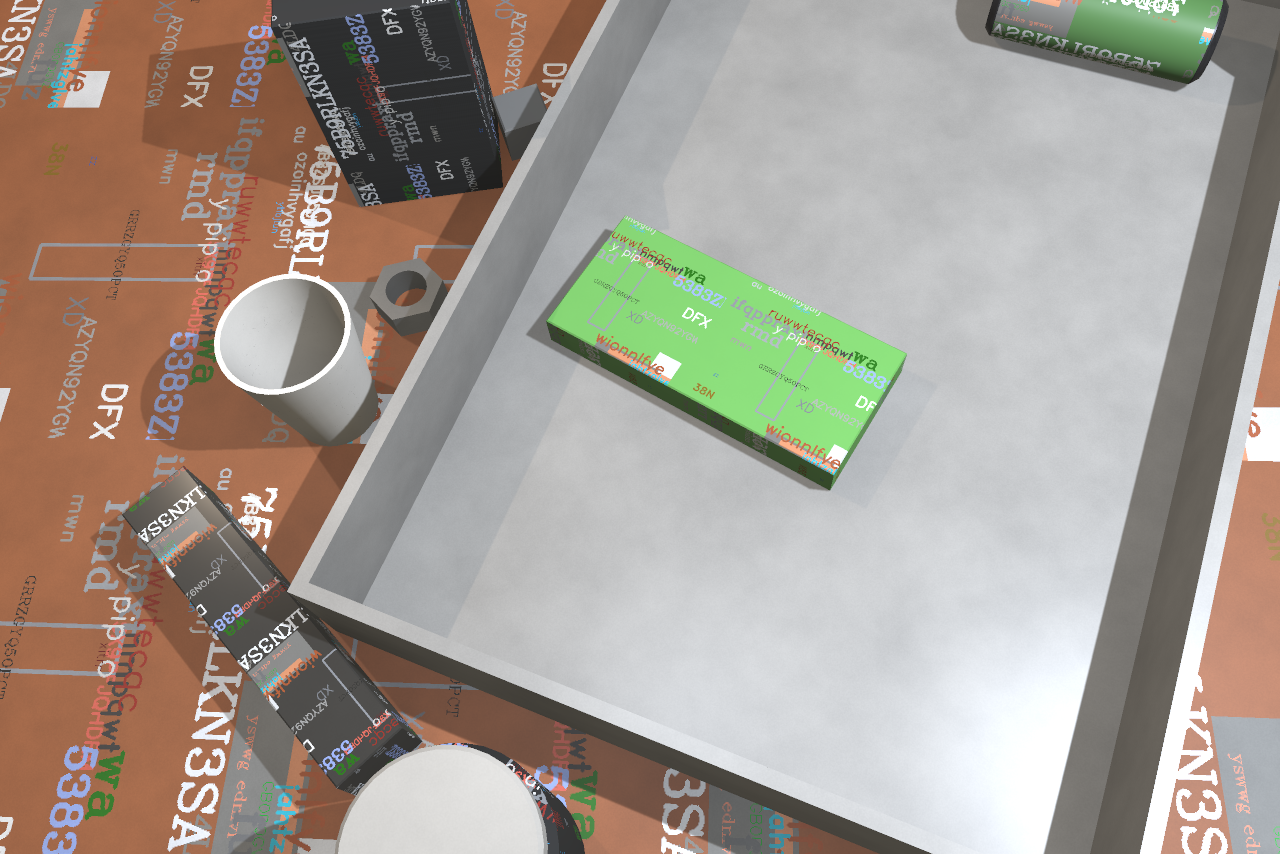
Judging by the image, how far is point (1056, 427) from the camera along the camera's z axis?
61.8 cm

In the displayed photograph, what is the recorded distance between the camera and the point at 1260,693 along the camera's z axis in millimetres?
556

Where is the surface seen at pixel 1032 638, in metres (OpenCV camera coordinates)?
(0.201, 0.108, 0.571)

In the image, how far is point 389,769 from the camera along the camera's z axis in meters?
0.444

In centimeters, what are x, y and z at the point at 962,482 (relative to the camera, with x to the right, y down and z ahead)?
(17.6, 3.0, 60.9)

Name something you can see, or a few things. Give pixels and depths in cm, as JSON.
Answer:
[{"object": "block", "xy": [519, 117], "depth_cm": 69.9}]

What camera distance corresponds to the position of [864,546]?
23.51 inches

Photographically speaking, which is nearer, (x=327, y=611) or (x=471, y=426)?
(x=327, y=611)

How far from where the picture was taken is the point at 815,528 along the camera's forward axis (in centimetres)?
60.3

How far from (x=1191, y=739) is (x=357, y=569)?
1.401ft

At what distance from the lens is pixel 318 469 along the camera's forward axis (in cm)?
64.0

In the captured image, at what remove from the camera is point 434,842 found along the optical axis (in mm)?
432

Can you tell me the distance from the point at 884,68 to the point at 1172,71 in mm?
174

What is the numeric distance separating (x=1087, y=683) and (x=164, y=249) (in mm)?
600

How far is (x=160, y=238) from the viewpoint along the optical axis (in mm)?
716

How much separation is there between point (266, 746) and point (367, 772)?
7.0 cm

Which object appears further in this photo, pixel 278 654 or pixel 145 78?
pixel 145 78

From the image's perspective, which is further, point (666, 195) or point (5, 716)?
point (666, 195)
